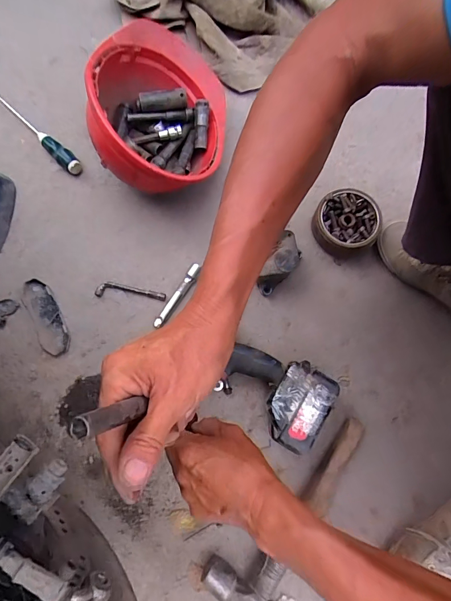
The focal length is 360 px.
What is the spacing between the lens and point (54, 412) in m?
0.557

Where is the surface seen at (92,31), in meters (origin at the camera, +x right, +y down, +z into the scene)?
(-0.262, -0.530, 0.701)

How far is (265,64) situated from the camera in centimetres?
69.4

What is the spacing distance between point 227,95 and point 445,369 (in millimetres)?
623

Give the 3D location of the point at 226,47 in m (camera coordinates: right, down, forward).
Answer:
(0.003, -0.490, 0.689)

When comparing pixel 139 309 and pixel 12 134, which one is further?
pixel 12 134

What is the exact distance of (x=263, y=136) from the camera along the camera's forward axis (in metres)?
0.283

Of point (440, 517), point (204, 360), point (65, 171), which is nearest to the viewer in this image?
point (204, 360)

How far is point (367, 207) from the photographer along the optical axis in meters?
0.593

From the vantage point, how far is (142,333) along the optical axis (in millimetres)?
585

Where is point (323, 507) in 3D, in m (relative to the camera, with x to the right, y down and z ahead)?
(0.143, 0.304, 0.522)

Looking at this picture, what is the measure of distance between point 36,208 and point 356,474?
2.265 ft

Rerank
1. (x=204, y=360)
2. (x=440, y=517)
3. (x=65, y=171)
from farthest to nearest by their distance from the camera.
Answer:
(x=65, y=171), (x=440, y=517), (x=204, y=360)

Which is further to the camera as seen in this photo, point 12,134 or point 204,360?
point 12,134

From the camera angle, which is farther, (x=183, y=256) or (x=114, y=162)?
(x=183, y=256)

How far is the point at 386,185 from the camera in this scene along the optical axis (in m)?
0.645

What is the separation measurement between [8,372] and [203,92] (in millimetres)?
608

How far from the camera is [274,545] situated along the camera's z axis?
0.312 m

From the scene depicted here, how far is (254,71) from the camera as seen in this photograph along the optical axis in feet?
2.258

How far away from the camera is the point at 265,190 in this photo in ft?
0.928

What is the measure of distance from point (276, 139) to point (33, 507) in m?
0.358

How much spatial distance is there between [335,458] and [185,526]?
9.54 inches

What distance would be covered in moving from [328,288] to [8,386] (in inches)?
21.47
